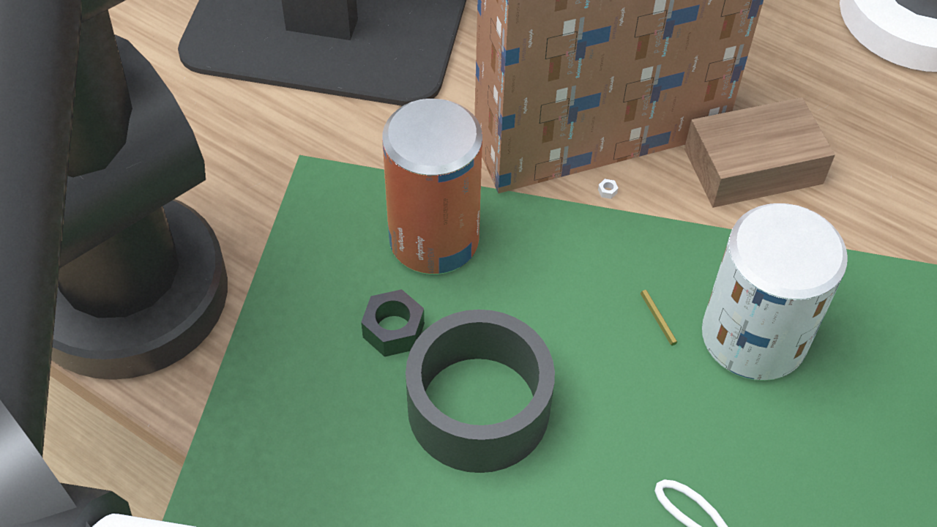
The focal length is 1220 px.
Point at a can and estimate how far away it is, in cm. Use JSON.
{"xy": [432, 184], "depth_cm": 79.7}
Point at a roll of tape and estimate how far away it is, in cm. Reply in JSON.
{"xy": [479, 344], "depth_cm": 83.1}
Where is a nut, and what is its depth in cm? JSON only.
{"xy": [609, 185], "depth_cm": 93.3}
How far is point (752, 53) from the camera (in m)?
1.019
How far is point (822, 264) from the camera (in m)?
0.762
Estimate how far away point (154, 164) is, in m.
0.722
